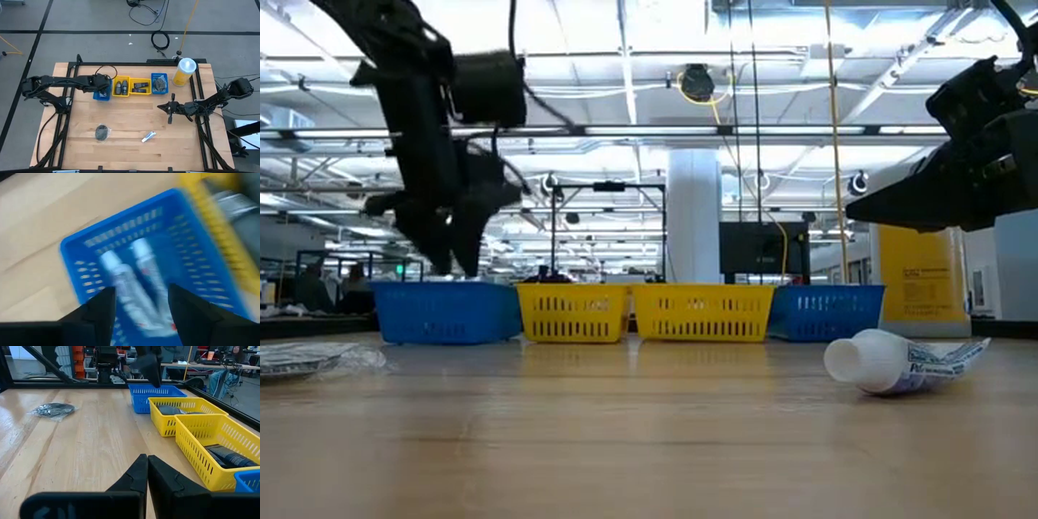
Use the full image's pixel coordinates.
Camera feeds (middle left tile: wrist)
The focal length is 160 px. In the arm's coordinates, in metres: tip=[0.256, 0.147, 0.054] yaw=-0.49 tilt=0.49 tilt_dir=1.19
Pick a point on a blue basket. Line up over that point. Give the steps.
Blue basket: pixel (164, 255)
Where the gripper would land: (139, 287)
Error right in the image ≈ 0.028 m
Error up in the image ≈ 0.034 m
Image right, in the arm's axes = (cos(yaw), sin(yaw)) = (cos(-0.49), sin(-0.49)) = (0.882, -0.471)
Image up, in the arm's axes = (-sin(yaw), cos(yaw)) = (0.471, 0.882)
Move = error right * image right + error up * image up = 0.028 * (0.882, -0.471) + 0.034 * (0.471, 0.882) = (0.041, 0.017) m
New position = tip + move = (0.256, 0.147) + (0.041, 0.017) = (0.297, 0.164) m
Length of the move = sqrt(0.041^2 + 0.017^2) = 0.044 m
Lined up before moving (within 0.02 m)? 0.044 >= 0.02, so no
